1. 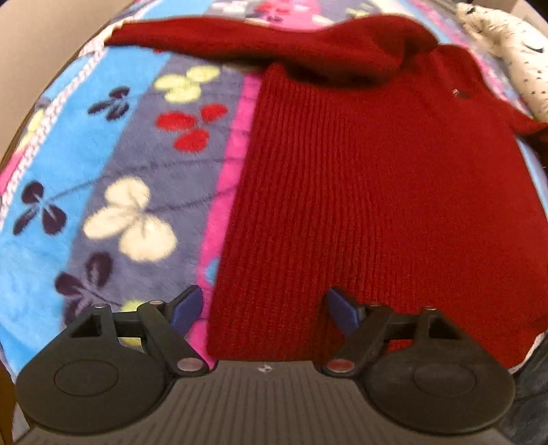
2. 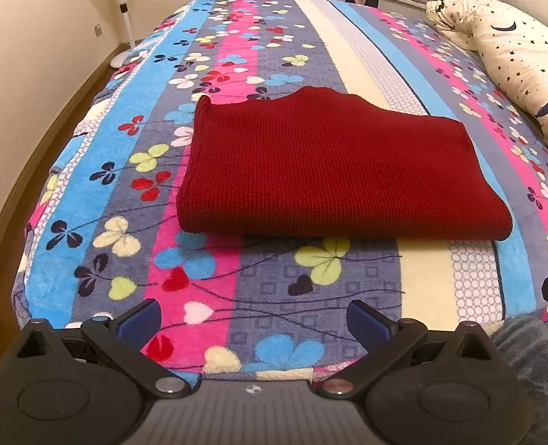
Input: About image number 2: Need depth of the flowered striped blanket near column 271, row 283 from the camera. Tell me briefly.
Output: 327 mm, roughly.
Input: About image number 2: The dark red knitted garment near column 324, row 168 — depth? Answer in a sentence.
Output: It's about 364 mm away.
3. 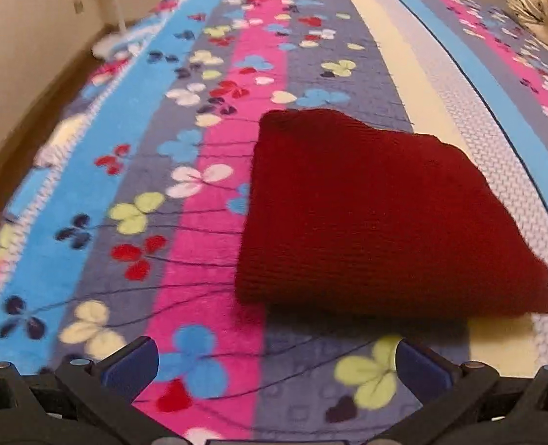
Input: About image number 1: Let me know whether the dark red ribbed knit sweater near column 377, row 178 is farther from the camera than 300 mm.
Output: No.
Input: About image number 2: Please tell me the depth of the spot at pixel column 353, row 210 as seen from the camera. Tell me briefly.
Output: Roughly 330 mm from the viewpoint.
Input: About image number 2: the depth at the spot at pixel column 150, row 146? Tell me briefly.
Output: Maybe 445 mm.
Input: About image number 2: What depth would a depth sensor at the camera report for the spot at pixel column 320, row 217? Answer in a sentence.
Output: The camera is 326 mm from the spot at pixel column 320, row 217.
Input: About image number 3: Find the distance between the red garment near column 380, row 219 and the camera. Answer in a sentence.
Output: The camera is 314 mm from the red garment near column 380, row 219.
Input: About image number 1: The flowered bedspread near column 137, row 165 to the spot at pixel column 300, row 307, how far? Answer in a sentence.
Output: My estimate is 158 mm.
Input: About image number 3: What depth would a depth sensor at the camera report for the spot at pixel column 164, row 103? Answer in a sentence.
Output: I'd say 572 mm.
